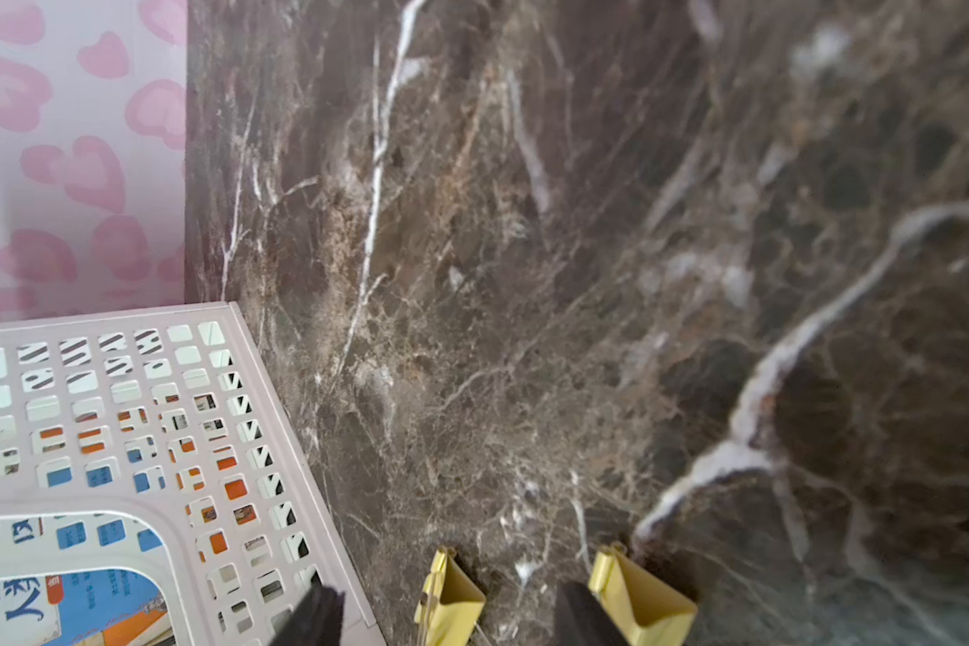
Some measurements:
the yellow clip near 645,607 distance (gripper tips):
60 millimetres
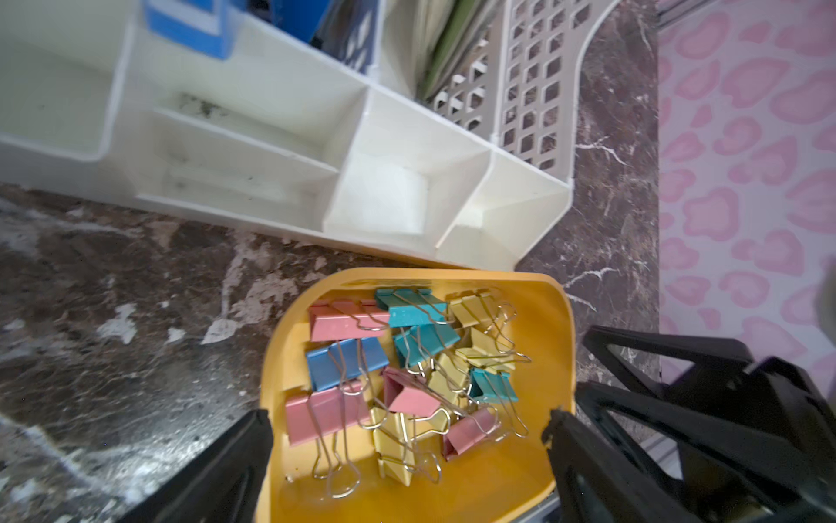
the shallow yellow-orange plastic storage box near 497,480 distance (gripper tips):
195 millimetres
